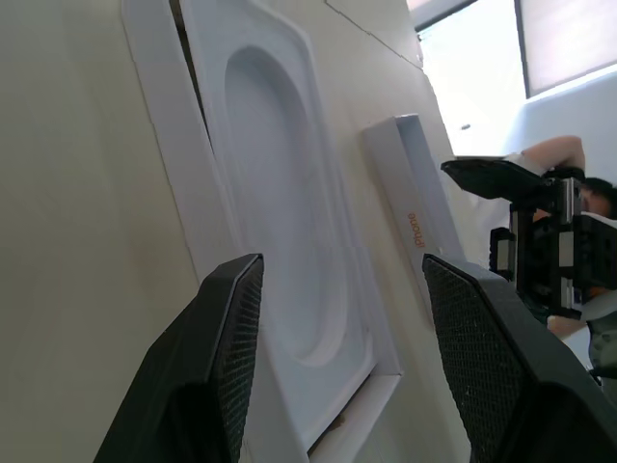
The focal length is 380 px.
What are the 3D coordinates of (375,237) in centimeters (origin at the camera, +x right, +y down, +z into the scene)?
(5.2, 0.4, 30.0)

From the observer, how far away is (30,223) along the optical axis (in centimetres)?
9.6

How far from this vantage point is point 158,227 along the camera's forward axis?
0.126 meters

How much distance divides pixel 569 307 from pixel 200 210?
19.9 centimetres

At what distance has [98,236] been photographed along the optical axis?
109 mm

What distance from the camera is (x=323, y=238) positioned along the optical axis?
212 mm

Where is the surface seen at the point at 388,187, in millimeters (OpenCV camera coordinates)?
(71, -42, 347)

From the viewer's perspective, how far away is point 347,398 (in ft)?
0.635

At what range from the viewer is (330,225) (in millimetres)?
214

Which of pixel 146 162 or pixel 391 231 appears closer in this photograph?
pixel 146 162

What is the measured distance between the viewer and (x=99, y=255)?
108mm

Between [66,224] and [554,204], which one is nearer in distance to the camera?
[66,224]

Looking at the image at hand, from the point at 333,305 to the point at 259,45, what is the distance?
13.5cm

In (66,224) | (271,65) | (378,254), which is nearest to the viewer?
(66,224)

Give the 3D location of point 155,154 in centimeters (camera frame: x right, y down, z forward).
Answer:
(-5.4, -2.7, 13.2)

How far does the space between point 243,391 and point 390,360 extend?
0.567ft

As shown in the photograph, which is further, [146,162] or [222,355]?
[146,162]

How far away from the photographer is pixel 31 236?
9.5 cm

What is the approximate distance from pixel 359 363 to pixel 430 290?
0.413 ft

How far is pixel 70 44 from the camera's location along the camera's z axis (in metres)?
0.118

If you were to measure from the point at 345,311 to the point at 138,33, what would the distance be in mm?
157

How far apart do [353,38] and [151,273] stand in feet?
1.188

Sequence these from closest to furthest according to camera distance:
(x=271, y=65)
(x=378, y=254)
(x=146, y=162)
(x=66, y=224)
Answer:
(x=66, y=224) < (x=146, y=162) < (x=271, y=65) < (x=378, y=254)
